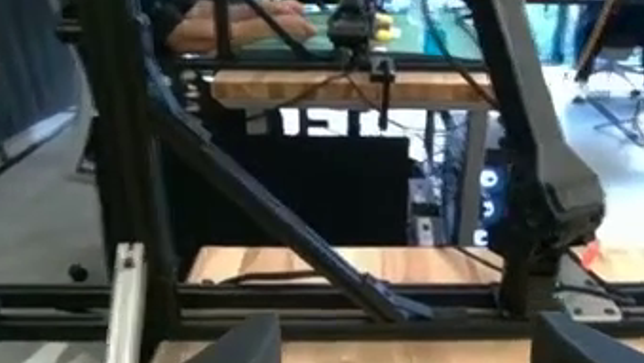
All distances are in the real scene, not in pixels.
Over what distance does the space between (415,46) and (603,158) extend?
211.8 cm

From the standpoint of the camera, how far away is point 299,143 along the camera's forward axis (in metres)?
1.471

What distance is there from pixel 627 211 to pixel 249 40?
1.906 m

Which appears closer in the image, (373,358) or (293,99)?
(373,358)

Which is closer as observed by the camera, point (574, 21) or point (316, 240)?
point (316, 240)

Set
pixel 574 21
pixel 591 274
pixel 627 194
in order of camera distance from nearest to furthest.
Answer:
pixel 591 274
pixel 627 194
pixel 574 21

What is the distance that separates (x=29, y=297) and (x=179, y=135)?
27.4cm

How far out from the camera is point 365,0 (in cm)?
152.3

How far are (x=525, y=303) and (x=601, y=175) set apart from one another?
280.5 centimetres

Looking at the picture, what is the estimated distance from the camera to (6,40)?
3.504 meters

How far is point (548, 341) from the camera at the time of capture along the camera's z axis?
96 mm

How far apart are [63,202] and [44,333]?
8.117 feet

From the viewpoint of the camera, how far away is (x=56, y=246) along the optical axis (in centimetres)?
249.8

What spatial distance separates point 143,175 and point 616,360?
19.03 inches

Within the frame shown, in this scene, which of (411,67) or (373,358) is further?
(411,67)

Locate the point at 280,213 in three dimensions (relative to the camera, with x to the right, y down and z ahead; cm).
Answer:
(-3.5, 2.9, 54.0)

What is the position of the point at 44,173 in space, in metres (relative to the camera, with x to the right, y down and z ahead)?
(-1.403, -0.033, 3.243)

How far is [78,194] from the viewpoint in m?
2.969

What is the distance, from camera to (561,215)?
0.510 meters

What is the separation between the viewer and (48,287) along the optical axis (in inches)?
25.85

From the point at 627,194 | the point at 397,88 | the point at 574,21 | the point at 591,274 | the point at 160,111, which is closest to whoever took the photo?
the point at 160,111

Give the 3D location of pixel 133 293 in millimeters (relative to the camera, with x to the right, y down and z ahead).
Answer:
(-161, 97, 535)

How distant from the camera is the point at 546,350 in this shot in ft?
0.316
